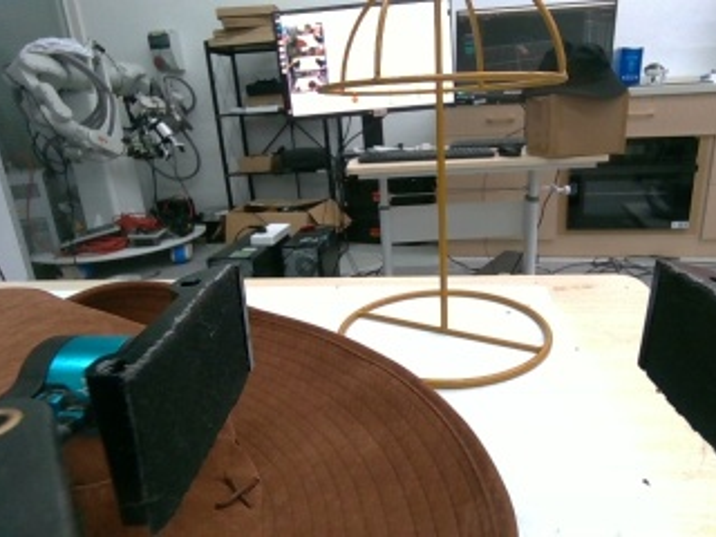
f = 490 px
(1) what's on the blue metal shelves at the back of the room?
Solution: the shelves are black, and they hold boxes and dark items.
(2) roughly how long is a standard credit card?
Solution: about 8.6 cm
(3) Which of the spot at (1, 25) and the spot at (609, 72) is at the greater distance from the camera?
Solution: the spot at (1, 25)
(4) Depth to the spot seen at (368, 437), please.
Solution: 0.22 m
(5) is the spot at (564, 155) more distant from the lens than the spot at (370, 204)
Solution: no
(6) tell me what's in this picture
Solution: a gripper's open black jaws are over a table with a brown hat and a gold wire stand, with a robot arm, shelves and computer screens in the room behind.
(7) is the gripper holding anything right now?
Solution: no, its jaws are open with nothing gripped between them.
